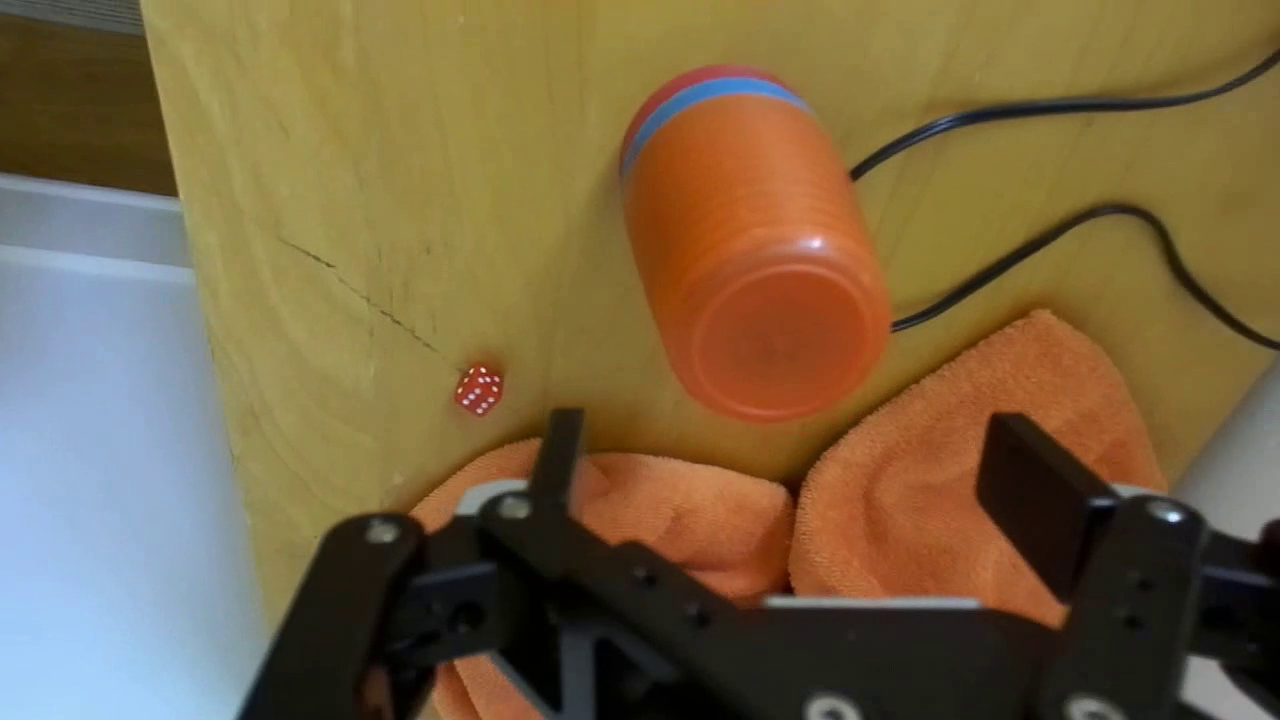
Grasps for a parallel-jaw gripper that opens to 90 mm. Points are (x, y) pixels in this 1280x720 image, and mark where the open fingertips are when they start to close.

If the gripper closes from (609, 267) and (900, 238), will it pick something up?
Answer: Yes

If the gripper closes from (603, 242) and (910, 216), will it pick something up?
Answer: Yes

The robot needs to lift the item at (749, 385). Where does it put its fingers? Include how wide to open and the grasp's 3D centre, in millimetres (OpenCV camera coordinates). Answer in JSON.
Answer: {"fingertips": [[618, 313], [896, 207]], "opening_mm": 85, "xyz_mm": [31, -29, 214]}

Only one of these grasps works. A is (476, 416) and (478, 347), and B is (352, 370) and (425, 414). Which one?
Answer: A

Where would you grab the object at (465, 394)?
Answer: [[444, 361], [515, 404]]

